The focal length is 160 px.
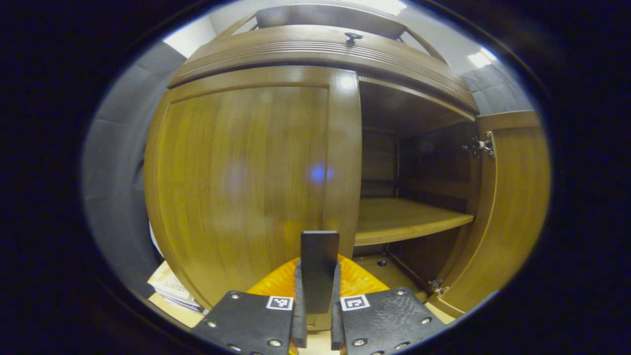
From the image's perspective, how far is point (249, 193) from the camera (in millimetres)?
149

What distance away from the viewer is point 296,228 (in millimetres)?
156

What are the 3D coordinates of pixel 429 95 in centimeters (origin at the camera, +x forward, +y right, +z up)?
(16.5, 18.2, 15.1)

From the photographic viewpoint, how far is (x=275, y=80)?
0.465ft

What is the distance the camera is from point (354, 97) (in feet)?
0.495

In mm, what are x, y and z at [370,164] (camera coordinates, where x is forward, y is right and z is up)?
(535, 198, 62)

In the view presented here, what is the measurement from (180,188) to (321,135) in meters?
0.182

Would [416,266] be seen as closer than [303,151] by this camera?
No

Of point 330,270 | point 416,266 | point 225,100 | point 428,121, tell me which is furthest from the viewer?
point 416,266

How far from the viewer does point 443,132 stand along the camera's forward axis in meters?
0.290

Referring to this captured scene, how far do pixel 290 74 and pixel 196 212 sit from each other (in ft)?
0.701

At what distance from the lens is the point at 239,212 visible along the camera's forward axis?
0.490 ft

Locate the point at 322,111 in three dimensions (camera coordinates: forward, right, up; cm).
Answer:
(15.0, 0.7, 8.1)

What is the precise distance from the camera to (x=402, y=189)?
51.0 centimetres

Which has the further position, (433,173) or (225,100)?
(433,173)

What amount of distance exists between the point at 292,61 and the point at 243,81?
67mm

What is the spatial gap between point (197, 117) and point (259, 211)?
149 millimetres

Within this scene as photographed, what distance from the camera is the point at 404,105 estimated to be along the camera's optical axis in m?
0.222

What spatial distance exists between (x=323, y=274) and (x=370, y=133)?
0.538 metres

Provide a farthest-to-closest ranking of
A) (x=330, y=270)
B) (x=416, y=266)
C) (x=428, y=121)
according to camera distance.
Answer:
(x=416, y=266) → (x=428, y=121) → (x=330, y=270)

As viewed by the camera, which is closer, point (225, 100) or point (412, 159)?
point (225, 100)

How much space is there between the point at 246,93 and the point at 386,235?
0.264 meters

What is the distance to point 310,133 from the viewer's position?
0.151 meters
